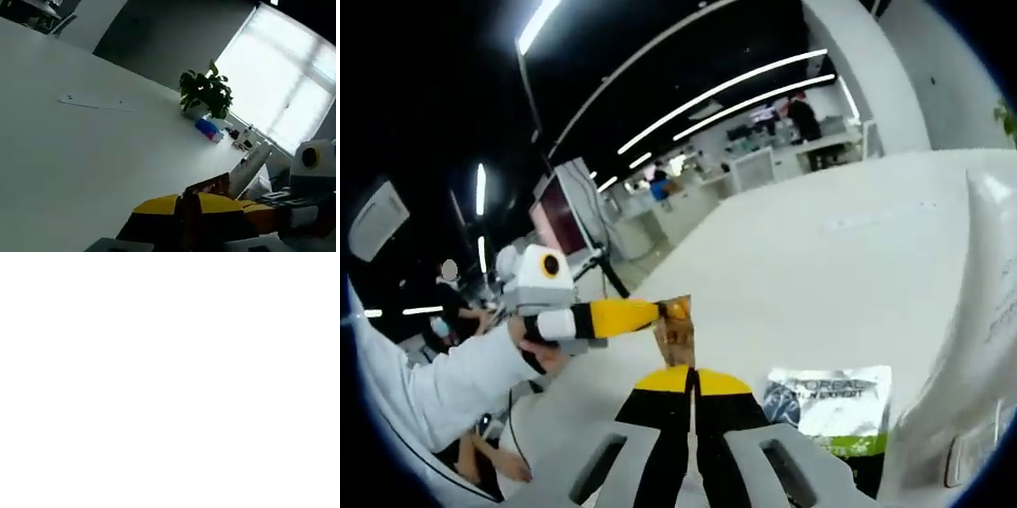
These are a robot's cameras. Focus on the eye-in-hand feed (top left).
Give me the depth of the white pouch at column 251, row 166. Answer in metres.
0.253 m
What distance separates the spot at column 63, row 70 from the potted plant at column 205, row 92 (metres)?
0.785 m
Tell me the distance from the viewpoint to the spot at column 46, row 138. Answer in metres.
0.246 m
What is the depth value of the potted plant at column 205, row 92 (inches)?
41.9 in
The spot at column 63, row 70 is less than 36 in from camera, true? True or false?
true
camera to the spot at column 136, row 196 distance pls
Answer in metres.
0.274 m
